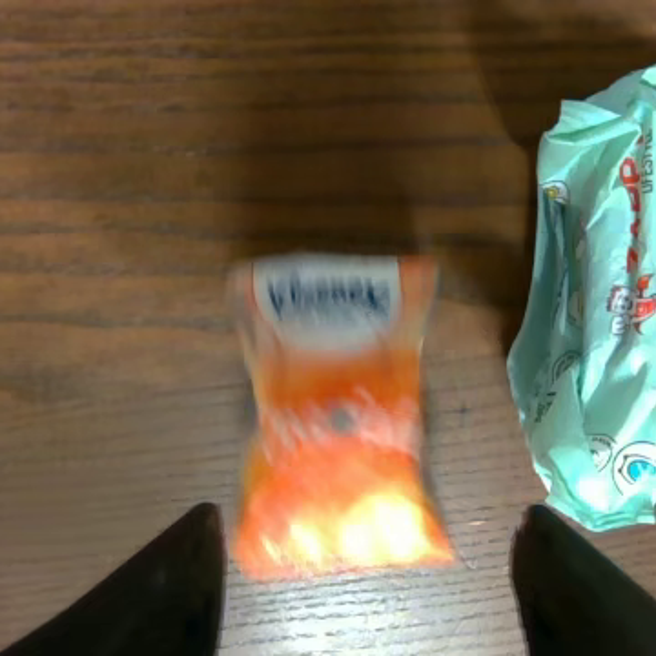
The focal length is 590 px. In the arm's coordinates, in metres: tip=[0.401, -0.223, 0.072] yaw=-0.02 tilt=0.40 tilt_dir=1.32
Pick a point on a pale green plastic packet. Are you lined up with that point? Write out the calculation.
Pale green plastic packet: at (618, 345)
Where the gripper would land: (343, 462)
Offset right in the image ~ 0.062 m
Offset up in the image ~ 0.028 m
Image right, in the arm's axes = (cos(yaw), sin(yaw)) = (cos(-0.02), sin(-0.02)) = (1.000, -0.020)
Image up, in the arm's axes = (-sin(yaw), cos(yaw)) = (0.020, 1.000)
Move = offset right * image right + offset up * image up = 0.062 * (1.000, -0.020) + 0.028 * (0.020, 1.000) = (0.063, 0.027) m
Target = tip + move = (0.401, -0.223) + (0.063, 0.027) = (0.464, -0.196) m
Length of the move = sqrt(0.063**2 + 0.027**2) = 0.069 m
Lined up (within 0.02 m)? 0.069 >= 0.02, so no
